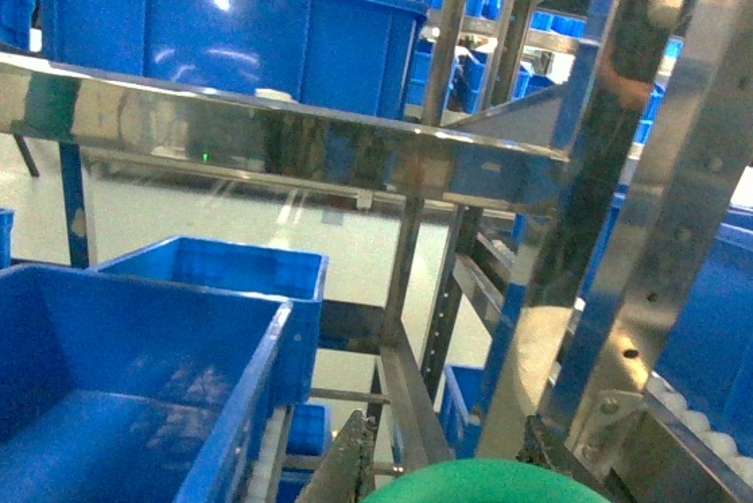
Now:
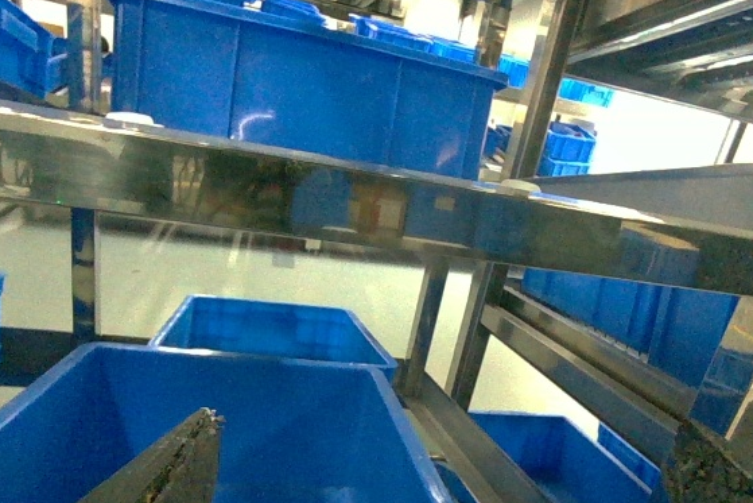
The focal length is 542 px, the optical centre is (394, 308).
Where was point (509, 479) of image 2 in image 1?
[430, 420]
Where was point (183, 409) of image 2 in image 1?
[108, 328]
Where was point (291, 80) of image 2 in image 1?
[201, 13]
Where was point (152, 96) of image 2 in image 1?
[73, 31]
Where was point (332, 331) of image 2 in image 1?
[309, 275]
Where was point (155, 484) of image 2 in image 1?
on the gripper
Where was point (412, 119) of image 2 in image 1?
[325, 51]
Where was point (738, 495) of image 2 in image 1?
on the gripper
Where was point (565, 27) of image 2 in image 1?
out of view
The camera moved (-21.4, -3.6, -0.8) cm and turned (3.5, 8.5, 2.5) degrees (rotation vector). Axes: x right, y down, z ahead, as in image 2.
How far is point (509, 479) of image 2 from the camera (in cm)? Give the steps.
In image 1: (430, 420)
Lens distortion: small
Without the rotation = (430, 420) rotated by (-3.5, -8.5, -2.5) degrees = (355, 455)
Shift in x = 355 - 509 = -154 px
Pixels from centre = 355 - 394 = -39 px
Depth = (focal length · move right - pixels from centre · move ahead) / shift = (542 · (-21.4) - (-39) · (-0.8)) / (-154) = (-11598.8 - 31.2) / (-154) = -11630 / (-154) = 75.5 cm
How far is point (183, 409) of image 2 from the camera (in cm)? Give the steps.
In image 1: (108, 328)
Lens distortion: small
Without the rotation = (108, 328) rotated by (-3.5, -8.5, -2.5) degrees = (-4, 381)
Shift in x = -4 - 183 = -187 px
Pixels from centre = -4 - 394 = -398 px
Depth = (focal length · move right - pixels from centre · move ahead) / shift = (542 · (-21.4) - (-398) · (-0.8)) / (-187) = (-11598.8 - 318.4) / (-187) = -11917.2 / (-187) = 63.7 cm
